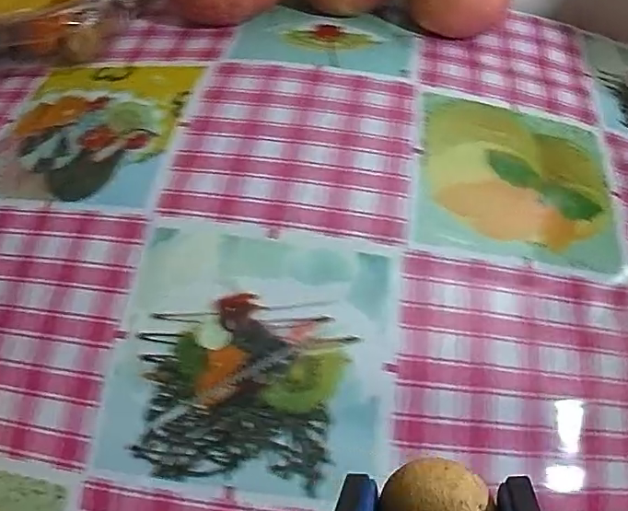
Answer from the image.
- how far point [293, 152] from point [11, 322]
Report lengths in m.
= 0.164
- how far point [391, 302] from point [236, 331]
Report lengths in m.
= 0.070
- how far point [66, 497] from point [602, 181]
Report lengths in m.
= 0.318
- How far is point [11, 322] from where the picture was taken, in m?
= 0.239
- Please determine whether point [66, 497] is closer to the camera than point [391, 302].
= Yes.
